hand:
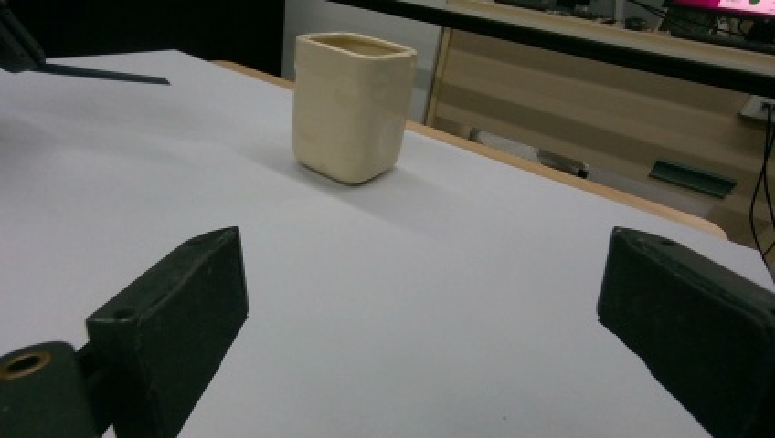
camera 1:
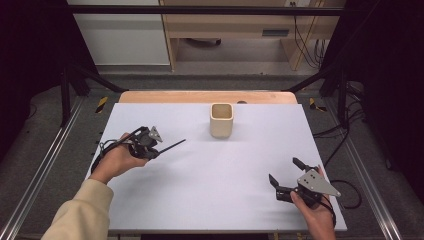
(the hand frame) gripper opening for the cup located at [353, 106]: 9.6 cm
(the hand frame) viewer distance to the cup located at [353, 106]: 29.5 cm
